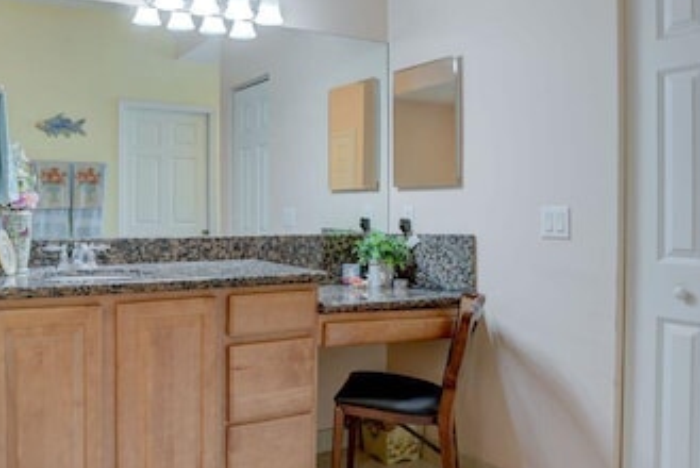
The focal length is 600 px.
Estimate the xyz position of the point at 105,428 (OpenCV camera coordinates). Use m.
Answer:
(-0.76, 0.61, 1.79)

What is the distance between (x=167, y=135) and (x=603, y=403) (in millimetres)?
1908

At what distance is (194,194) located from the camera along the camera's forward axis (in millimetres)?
2556

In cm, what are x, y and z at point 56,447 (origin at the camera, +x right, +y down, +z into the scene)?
(-88, 64, 169)

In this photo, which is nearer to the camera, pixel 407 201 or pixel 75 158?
pixel 75 158

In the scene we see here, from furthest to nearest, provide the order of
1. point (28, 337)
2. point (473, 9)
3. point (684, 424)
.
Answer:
point (473, 9), point (684, 424), point (28, 337)

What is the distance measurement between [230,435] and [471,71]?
1.76 metres

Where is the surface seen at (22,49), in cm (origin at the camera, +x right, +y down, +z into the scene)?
(-124, -70, 207)

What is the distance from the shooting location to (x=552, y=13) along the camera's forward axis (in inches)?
93.2

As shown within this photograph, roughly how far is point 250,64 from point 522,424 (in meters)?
1.86

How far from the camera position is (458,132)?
2.73 metres

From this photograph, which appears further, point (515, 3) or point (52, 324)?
point (515, 3)

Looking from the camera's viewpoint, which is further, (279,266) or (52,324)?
(279,266)

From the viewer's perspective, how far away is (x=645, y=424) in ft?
7.27

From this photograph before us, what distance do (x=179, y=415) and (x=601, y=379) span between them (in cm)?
143

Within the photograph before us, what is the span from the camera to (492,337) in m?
2.65

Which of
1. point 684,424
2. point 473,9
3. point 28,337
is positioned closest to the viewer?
point 28,337

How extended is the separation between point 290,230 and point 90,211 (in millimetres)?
939

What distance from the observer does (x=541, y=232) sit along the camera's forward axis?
244 centimetres

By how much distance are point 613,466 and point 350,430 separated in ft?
3.19

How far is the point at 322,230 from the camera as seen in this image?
292cm

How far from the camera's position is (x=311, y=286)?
2218mm

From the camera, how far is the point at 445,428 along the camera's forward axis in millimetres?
2265
